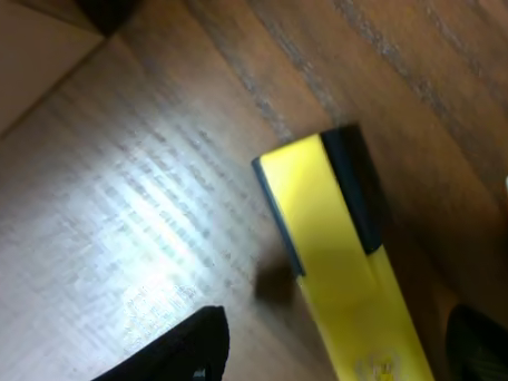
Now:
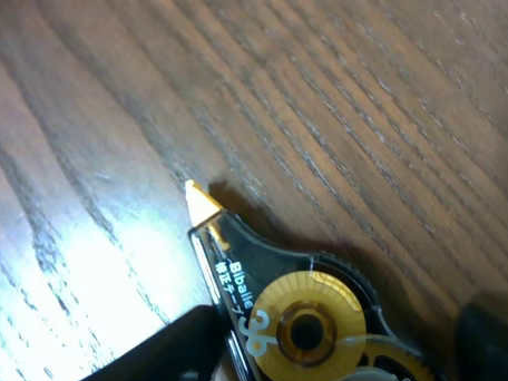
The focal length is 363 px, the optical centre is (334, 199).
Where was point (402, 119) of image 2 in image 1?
out of view
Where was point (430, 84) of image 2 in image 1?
out of view
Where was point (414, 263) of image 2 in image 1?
out of view
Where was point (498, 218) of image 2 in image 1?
out of view
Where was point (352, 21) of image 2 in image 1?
out of view
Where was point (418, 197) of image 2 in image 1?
out of view
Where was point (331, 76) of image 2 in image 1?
out of view
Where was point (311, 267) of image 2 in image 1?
out of view
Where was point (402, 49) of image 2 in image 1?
out of view
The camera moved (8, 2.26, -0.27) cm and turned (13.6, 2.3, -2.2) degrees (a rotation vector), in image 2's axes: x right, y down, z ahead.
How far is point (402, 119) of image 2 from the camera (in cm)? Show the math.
Same point in image 1: out of view, so can't triangulate
Depth: about 10.4 cm
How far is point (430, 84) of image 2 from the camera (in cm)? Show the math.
Same point in image 1: out of view, so can't triangulate
Depth: about 10.5 cm
